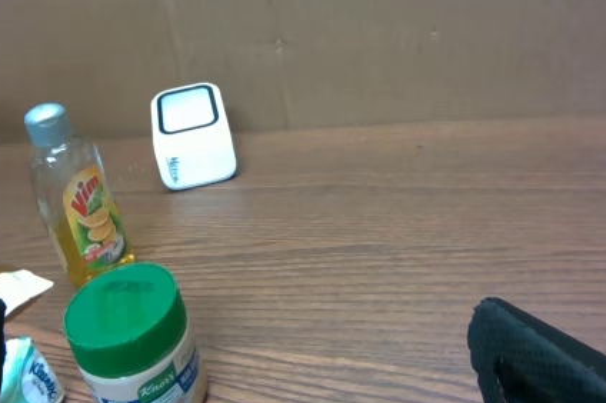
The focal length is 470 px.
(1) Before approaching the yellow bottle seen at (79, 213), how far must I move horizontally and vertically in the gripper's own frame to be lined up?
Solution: It's 138 mm left and 131 mm down in the gripper's frame.
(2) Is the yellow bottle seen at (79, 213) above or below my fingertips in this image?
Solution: In the image, the yellow bottle seen at (79, 213) is above the fingertips.
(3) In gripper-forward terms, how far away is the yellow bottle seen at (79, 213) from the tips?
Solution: Still 244 mm.
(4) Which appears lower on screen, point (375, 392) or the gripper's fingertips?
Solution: In the picture, point (375, 392) appears lower than the gripper's fingertips.
